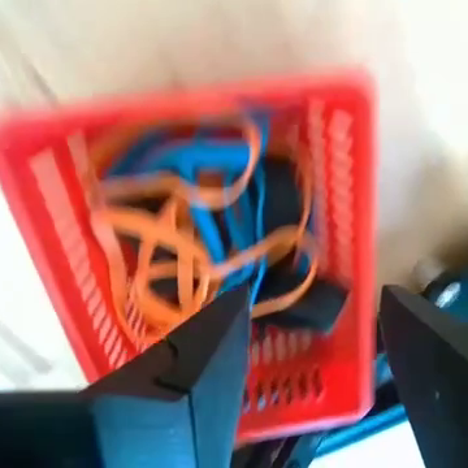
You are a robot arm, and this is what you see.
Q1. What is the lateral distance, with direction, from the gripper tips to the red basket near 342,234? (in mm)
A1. 13 mm to the right, roughly.

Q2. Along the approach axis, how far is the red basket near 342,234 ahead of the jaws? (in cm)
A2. Around 5.9 cm to go.

